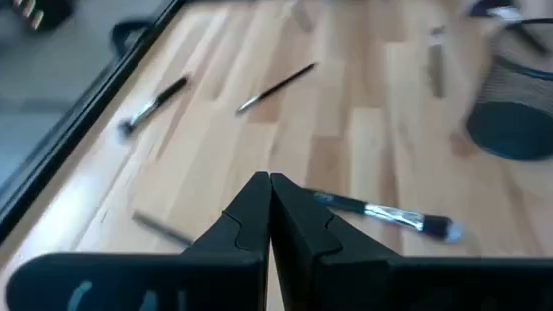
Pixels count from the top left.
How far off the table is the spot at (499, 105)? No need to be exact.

~0.05 m

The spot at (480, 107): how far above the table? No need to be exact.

~0.03 m

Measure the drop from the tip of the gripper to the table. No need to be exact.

~0.18 m

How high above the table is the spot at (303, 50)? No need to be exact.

~0.00 m

